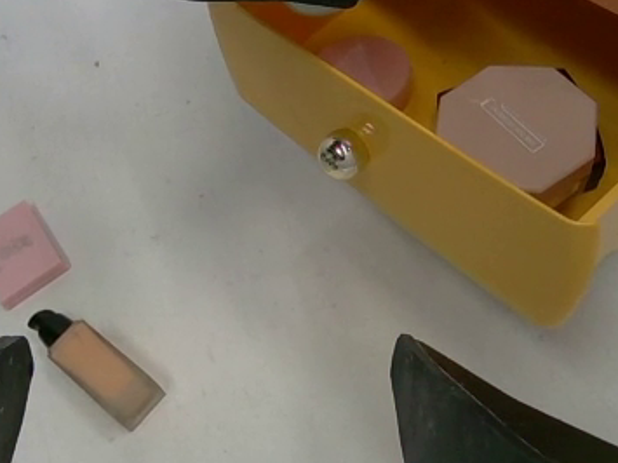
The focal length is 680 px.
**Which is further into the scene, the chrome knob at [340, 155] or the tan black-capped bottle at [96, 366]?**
Farther: the tan black-capped bottle

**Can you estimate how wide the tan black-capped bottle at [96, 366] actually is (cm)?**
Around 3.1 cm across.

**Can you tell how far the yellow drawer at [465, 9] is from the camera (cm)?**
Roughly 37.6 cm from the viewpoint.

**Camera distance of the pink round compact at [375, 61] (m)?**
That's 0.357 m.

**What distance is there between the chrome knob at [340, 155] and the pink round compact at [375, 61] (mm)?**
Around 84 mm.

